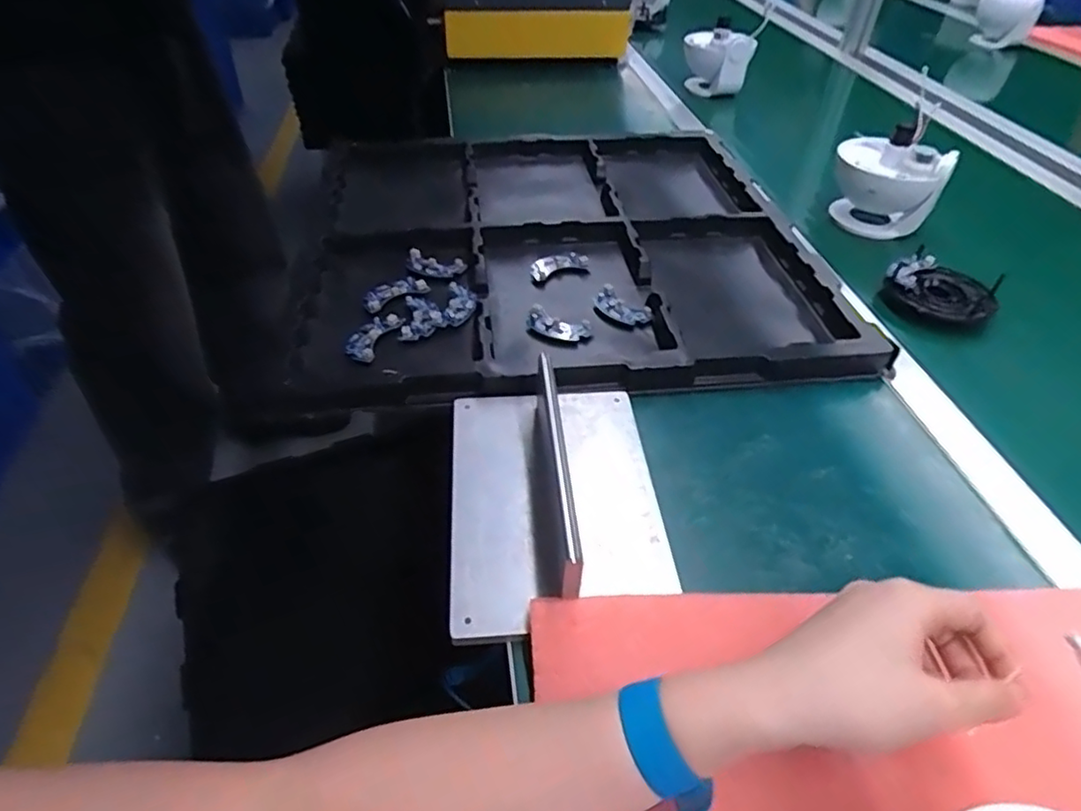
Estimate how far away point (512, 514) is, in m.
0.389
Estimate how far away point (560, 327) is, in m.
0.571
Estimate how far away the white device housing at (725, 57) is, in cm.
105.2
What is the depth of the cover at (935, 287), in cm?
63.0
